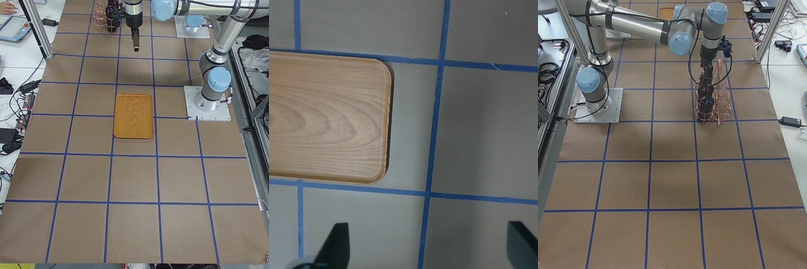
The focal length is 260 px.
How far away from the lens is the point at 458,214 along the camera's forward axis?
0.499 m

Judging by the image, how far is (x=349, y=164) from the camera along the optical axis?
0.483 m

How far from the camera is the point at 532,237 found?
0.409ft

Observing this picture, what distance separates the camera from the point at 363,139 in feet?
1.546

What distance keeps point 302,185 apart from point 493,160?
0.361m

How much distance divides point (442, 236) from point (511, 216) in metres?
0.138

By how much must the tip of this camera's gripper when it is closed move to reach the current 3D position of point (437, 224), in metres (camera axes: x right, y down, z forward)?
(0.052, 0.117, 0.345)

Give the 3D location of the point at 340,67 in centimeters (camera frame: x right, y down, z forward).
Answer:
(-10.7, -11.4, 44.5)

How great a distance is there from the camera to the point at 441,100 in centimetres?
45.3

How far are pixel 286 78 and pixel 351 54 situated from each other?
0.122 m

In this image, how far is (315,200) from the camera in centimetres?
50.3

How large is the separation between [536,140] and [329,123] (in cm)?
37.0

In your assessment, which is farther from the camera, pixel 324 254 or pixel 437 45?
pixel 437 45

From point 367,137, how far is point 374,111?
50 mm

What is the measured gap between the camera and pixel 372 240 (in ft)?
1.701

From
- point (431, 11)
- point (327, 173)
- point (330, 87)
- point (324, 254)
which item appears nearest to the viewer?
point (324, 254)

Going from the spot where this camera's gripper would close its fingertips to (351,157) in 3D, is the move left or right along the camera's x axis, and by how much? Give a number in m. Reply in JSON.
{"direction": "left", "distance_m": 0.111}

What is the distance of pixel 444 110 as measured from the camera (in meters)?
0.456

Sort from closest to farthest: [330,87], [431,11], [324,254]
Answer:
1. [324,254]
2. [431,11]
3. [330,87]

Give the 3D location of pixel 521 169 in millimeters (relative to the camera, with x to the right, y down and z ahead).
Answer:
(215, 64, 475)

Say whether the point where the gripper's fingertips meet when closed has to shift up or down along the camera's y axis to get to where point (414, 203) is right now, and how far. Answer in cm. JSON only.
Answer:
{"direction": "down", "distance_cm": 7.5}

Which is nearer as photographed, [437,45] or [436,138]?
[437,45]

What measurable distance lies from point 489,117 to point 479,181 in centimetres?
12.1

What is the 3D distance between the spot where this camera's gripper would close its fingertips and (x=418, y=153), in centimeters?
31.6

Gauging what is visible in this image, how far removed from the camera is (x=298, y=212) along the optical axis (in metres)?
0.511

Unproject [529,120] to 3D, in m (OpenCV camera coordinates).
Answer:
(0.221, -0.025, 0.454)

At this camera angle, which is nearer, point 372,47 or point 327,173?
point 372,47
